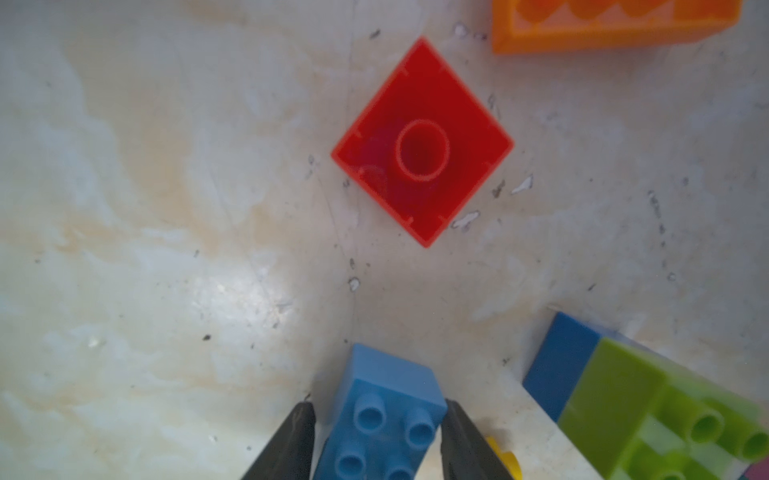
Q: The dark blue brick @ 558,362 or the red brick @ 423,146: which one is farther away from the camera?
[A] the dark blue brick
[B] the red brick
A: A
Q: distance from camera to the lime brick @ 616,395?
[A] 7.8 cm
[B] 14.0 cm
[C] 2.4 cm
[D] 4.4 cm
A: A
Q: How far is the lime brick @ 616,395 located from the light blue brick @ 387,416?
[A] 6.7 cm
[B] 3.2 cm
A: A
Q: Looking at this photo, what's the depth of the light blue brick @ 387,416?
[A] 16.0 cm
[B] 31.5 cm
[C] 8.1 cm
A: C
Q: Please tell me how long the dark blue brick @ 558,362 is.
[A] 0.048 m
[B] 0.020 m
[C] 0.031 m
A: C
